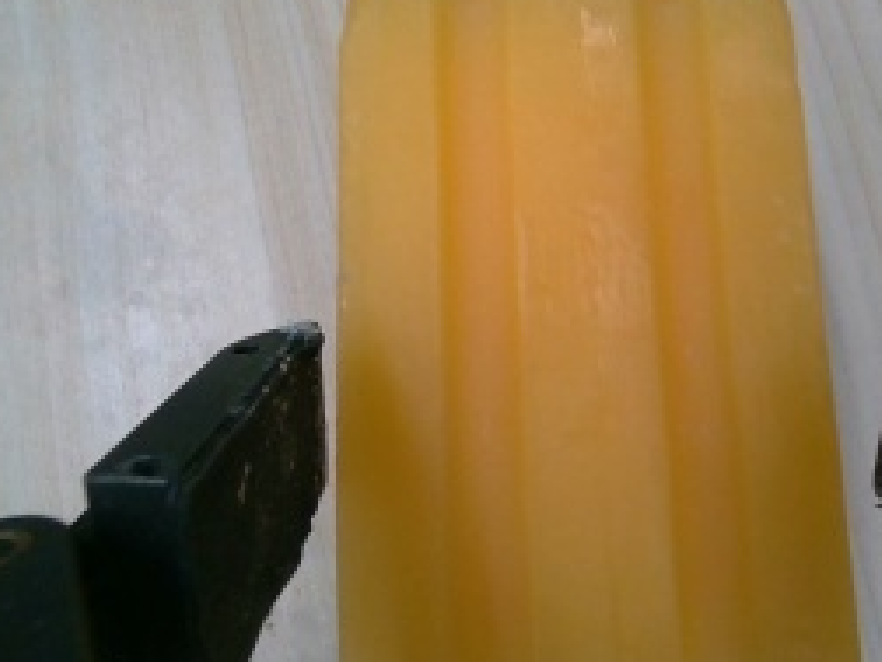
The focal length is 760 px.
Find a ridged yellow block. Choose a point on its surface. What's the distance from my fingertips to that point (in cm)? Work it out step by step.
Where the fingertips would meet: at (587, 355), depth ≈ 11.2 cm
Ridged yellow block: at (593, 534), depth ≈ 10.5 cm
Ahead = object depth - fingertip depth = 10.5 - 11.2 = -0.7 cm
Right of the fingertips ≈ 0.0 cm
Down from the fingertips ≈ 2.4 cm
Distance = √(ahead² + right² + down²) = √((-0.7)² + 0.0² + 2.4²) = 2.5 cm
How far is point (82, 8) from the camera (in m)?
0.205
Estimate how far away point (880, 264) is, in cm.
20.4
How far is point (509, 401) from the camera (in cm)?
10.9
